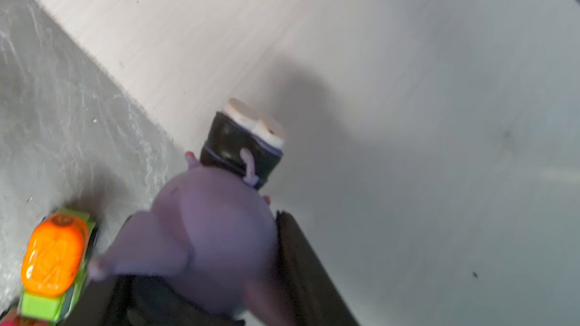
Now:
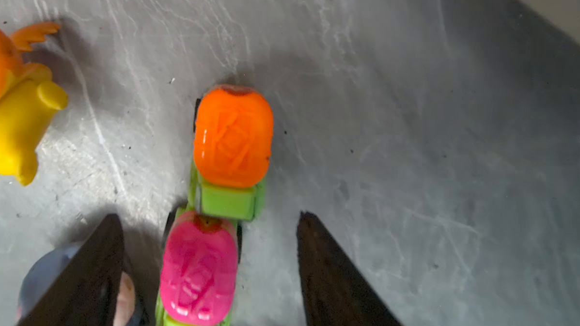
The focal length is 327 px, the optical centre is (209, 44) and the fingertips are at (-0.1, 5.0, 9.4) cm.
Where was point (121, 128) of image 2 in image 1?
out of view
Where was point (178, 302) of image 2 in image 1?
out of view
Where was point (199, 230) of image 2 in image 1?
out of view
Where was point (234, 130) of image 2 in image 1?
[50, 253]
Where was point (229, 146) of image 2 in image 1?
[45, 265]
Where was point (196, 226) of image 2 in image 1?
[14, 325]
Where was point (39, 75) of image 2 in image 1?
out of view
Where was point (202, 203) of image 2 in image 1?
[22, 306]
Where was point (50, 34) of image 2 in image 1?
out of view
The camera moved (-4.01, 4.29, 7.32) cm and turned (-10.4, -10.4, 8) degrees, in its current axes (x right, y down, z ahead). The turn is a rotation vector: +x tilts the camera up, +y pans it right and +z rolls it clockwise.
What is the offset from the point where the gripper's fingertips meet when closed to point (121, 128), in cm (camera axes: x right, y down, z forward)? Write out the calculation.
Match in image 1: out of view, so can't triangulate
Depth by eye: about 14.1 cm
Right of the camera: about -3.8 cm
Down from the camera: about 3.4 cm
Offset = (right, down, depth) - fingertips = (-3.8, 3.4, 14.1) - (-0.1, 5.0, 9.4) = (-3.7, -1.6, 4.7) cm
Is that point where the fingertips would close? no
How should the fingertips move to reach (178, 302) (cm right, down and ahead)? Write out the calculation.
Match in image 1: out of view, so can't triangulate
Depth by eye: about 10.6 cm
Right of the camera: about -1.0 cm
Down from the camera: about 7.9 cm
Offset = (right, down, depth) - fingertips = (-1.0, 7.9, 10.6) - (-0.1, 5.0, 9.4) = (-0.9, 2.9, 1.2) cm
Is that point where the fingertips would close? no
